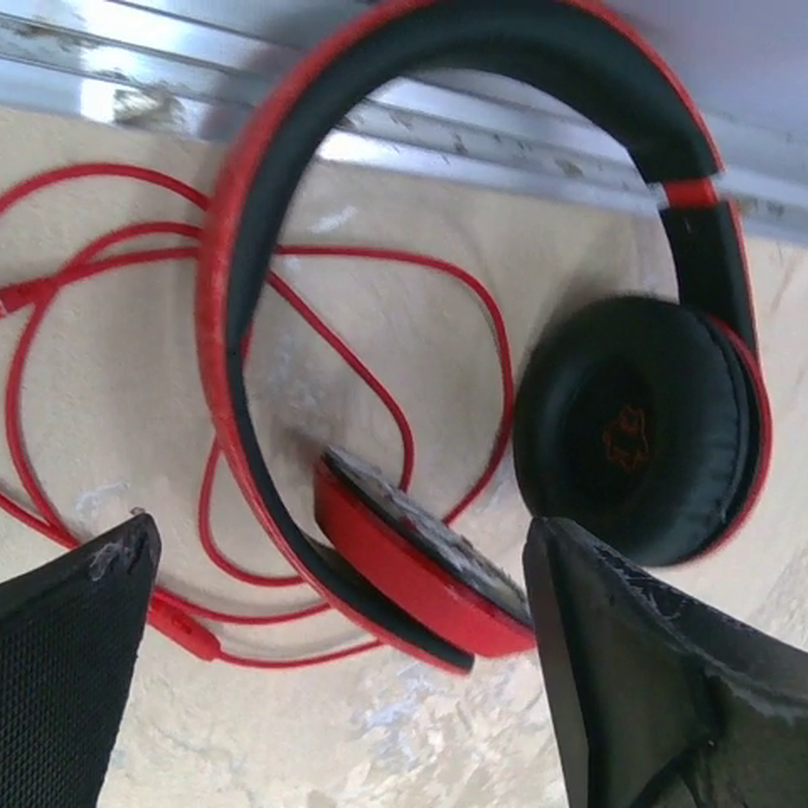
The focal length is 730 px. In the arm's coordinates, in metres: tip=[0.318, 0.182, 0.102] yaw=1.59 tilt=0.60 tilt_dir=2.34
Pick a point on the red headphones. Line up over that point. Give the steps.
Red headphones: pixel (638, 411)
Spot straight below the gripper: (235, 380)
Gap right in the picture: about 0.110 m
Gap up in the picture: about -0.008 m
Picture right, in the arm's axes = (cos(yaw), sin(yaw)) = (cos(1.59), sin(1.59)) = (-0.019, 1.000)
Picture up, in the arm's axes = (-sin(yaw), cos(yaw)) = (-1.000, -0.019)
Move = gap right * picture right + gap up * picture up = 0.110 * (-0.019, 1.000) + (-0.008) * (-1.000, -0.019) = (0.006, 0.110) m
Target = tip + move = (0.318, 0.182) + (0.006, 0.110) = (0.324, 0.292) m
Distance to move = sqrt(0.006^2 + 0.110^2) = 0.110 m
Lined up before moving (within 0.02 m)? 0.110 >= 0.02, so no
